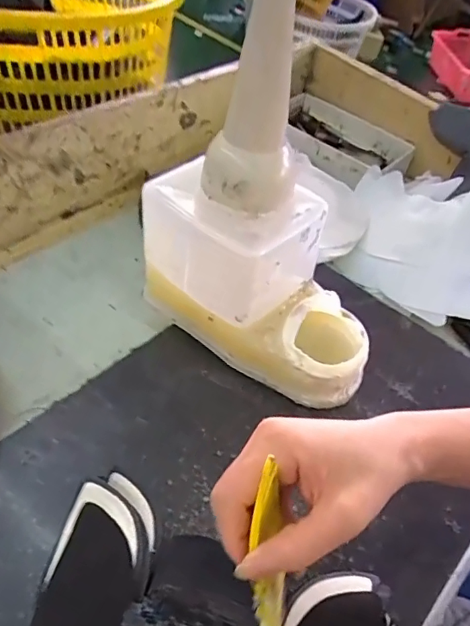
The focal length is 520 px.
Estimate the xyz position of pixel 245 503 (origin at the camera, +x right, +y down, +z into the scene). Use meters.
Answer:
(0.005, 0.093, 0.242)

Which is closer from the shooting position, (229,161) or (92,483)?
(92,483)

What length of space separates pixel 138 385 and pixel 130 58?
2.822ft

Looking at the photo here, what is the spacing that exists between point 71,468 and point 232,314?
16.5 cm

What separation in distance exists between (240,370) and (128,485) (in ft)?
0.457

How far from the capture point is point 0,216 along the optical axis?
1.759 ft

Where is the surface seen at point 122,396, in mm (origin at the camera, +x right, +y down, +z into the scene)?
(-90, 67, 411)

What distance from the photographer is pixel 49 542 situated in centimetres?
32.3

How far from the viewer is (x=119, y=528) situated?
12.52 inches

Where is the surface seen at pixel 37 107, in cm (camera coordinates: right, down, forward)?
(-38.7, -39.7, 107.2)

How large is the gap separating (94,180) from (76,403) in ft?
0.986

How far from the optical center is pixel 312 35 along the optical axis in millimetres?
2587

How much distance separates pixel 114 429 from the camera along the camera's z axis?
1.282ft

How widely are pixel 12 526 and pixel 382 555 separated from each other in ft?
0.823

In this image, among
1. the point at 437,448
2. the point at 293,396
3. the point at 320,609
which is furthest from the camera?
the point at 293,396

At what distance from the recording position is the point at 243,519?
24.2 centimetres

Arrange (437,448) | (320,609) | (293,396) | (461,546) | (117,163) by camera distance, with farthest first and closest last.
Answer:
(117,163) → (293,396) → (461,546) → (320,609) → (437,448)

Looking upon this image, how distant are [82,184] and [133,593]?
17.65 inches

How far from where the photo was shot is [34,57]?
39.42 inches

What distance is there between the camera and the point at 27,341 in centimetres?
47.6

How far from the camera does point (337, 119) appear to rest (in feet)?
2.547

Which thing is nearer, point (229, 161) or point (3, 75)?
point (229, 161)

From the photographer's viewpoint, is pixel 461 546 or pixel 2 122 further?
pixel 2 122
